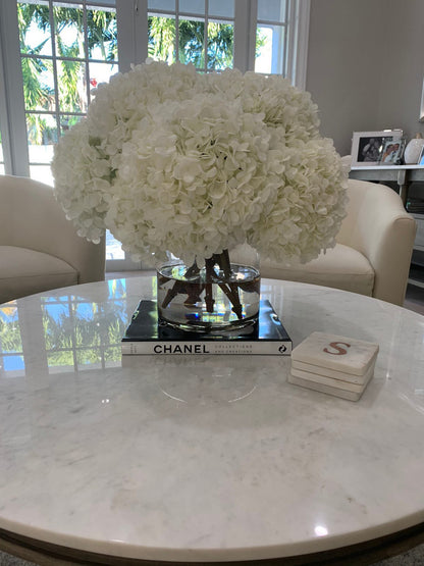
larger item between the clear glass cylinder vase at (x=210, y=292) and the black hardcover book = the black hardcover book
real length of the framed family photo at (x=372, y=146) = 0.32 m
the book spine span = 0.28 m
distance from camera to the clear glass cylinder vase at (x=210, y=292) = 0.96 m
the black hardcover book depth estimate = 0.93 m
